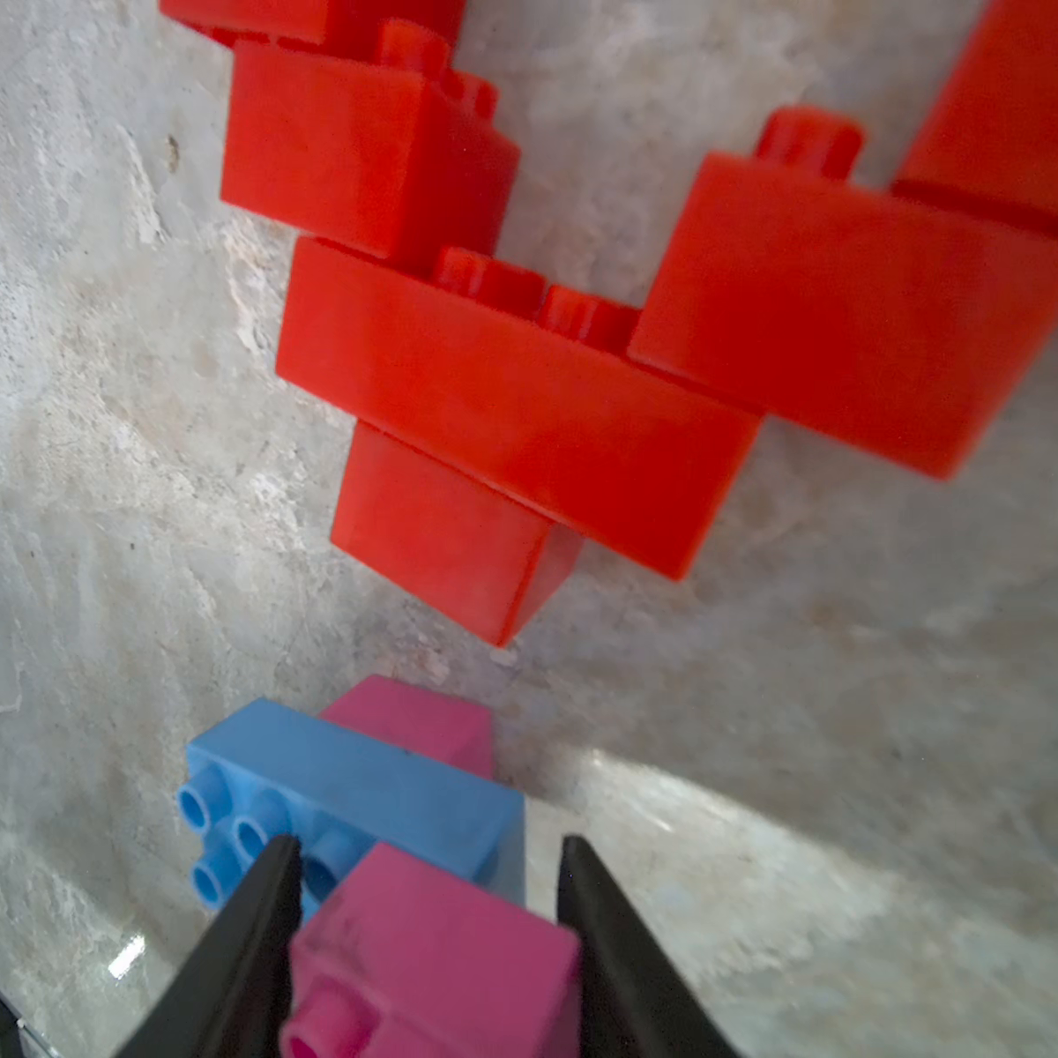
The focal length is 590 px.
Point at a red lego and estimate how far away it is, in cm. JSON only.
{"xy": [372, 156], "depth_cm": 7.5}
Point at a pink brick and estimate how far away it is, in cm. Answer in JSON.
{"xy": [431, 972], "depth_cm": 7.0}
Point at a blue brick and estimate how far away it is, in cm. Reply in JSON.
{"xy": [284, 773], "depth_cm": 10.3}
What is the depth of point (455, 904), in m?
0.077
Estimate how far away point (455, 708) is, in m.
0.123
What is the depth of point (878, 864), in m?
0.093
